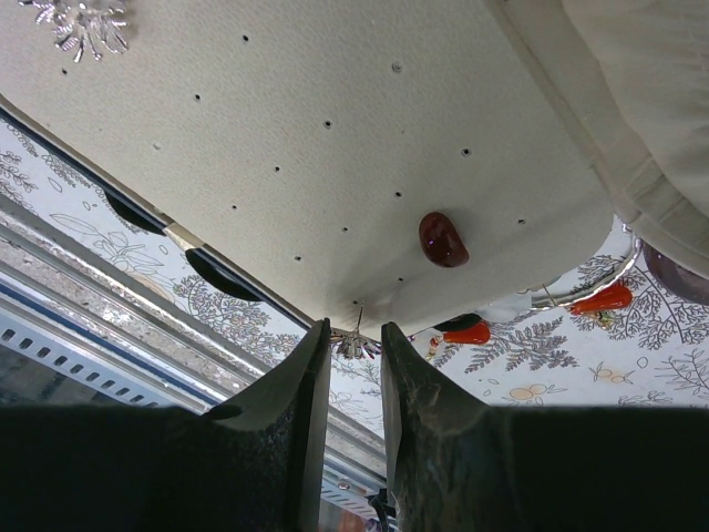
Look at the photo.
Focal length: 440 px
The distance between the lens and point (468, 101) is 9.2cm.
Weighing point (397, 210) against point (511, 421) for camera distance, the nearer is point (511, 421).
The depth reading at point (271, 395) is 8.2cm.
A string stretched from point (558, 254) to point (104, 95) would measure 12.3cm.
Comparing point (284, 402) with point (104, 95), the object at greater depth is point (104, 95).
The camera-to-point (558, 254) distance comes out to 11.8cm.
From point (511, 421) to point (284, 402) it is 5.2cm.
